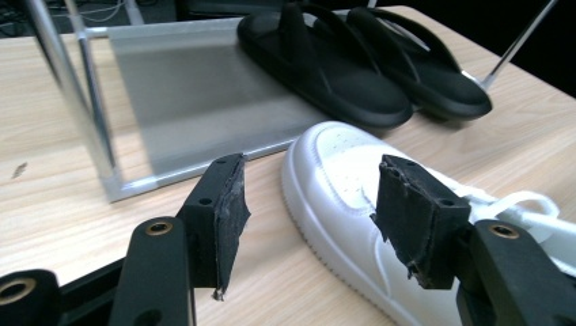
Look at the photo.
Quick one: depth of the point at x=256, y=78? (in inches) Just the number.
13.8
How far from the camera would you say the point at x=309, y=112 is? (in inches) Just the number.
12.6
Does the point at x=194, y=65 lie farther from the camera than the point at x=257, y=247? True or false?
true
Is it the case that the point at x=453, y=91 is closer to the camera than the point at x=18, y=222? True or false?
false
camera to the point at x=235, y=64 distance pls
(in inches) Just the number.
14.3
dist the point at x=257, y=247 to the point at x=235, y=64? (in inches) Just the number.
9.4
